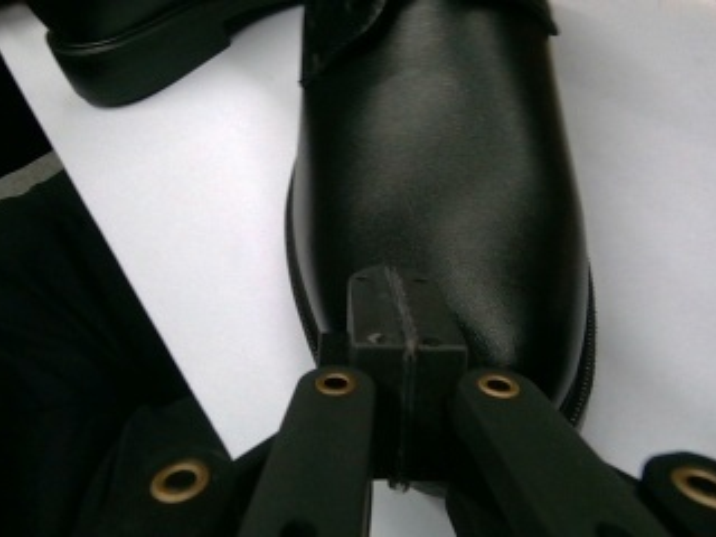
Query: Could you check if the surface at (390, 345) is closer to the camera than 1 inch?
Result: No
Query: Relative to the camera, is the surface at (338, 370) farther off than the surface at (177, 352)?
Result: No
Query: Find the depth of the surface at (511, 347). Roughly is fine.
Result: Approximately 4 inches
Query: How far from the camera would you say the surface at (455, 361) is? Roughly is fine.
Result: Approximately 3 inches
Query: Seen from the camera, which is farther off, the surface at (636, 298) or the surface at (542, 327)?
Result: The surface at (636, 298)
